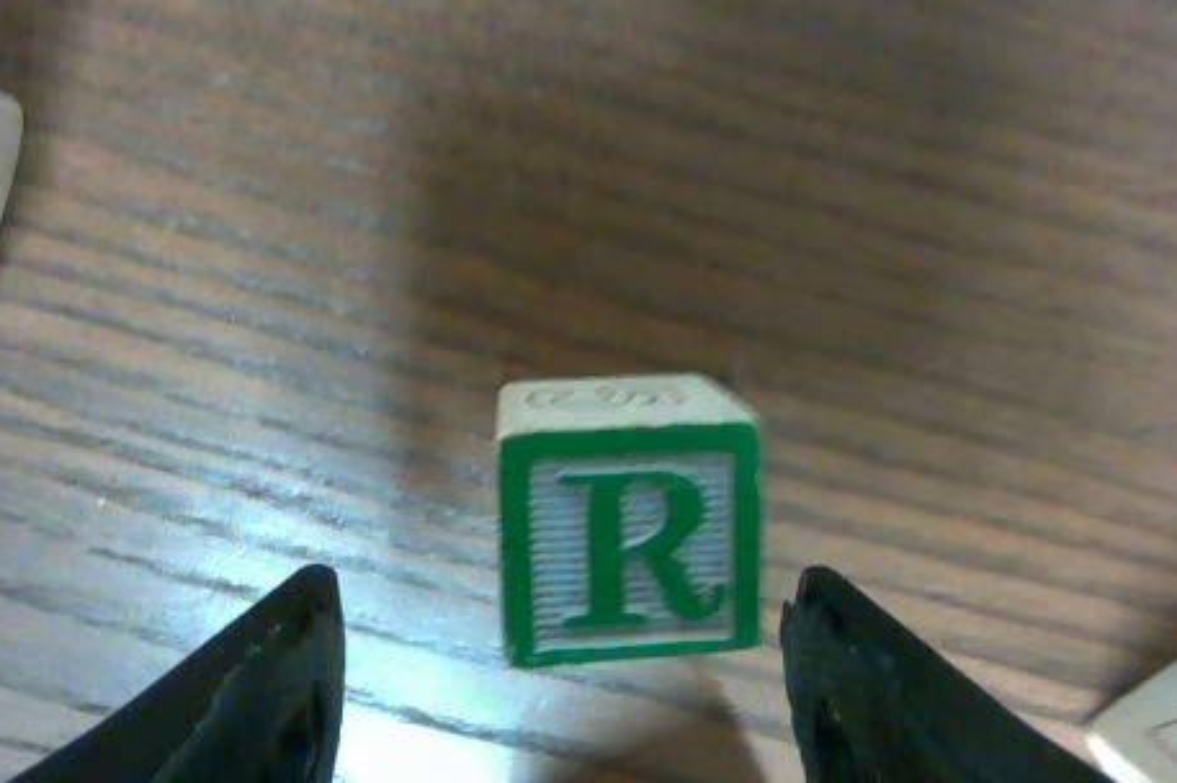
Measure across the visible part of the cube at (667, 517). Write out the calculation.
Real size ≈ 2.9 cm
Endpoints: (502, 524), (760, 514)
Apparent size = √((760 − 502)² + (524 − 514)²) = 258 px
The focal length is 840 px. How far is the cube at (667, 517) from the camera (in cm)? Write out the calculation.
Depth = focal length × real size / apparent size = 840 × 2.9 / 258 = 9.4 cm
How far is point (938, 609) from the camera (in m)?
0.130
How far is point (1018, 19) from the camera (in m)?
0.122
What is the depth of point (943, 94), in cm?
12.2
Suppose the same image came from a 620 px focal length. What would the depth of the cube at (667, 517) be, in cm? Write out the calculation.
Depth = focal length × real size / apparent size = 620 × 2.9 / 258 = 7.0 cm
